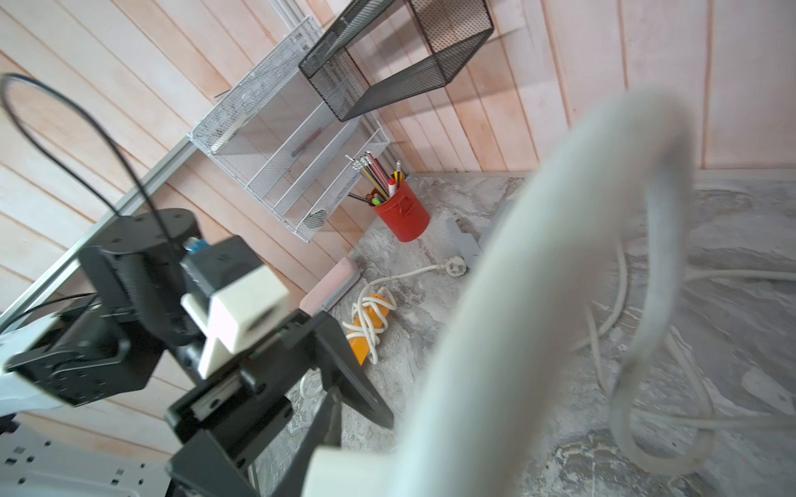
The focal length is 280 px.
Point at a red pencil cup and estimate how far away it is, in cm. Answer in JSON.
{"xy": [402, 213], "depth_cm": 59.0}
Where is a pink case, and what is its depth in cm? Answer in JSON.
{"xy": [341, 278], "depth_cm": 66.1}
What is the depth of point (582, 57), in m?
0.368
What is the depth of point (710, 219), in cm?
31.2
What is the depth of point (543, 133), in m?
0.484
